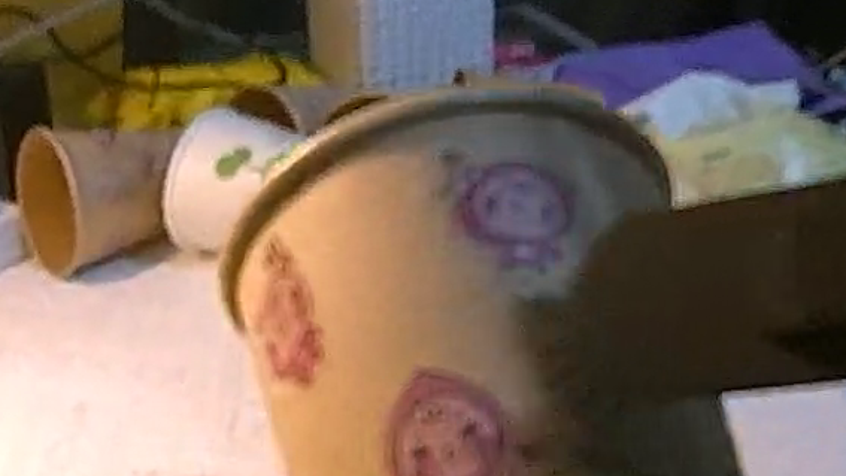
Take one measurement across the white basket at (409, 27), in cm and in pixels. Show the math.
True size ≈ 11.5 cm
Edge pixels: (309, 34), (494, 19)
Size in pixels = √((494 − 309)² + (34 − 19)²) = 186 px
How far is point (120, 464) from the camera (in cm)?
27.4
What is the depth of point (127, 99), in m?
0.471
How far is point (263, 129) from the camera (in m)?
0.398
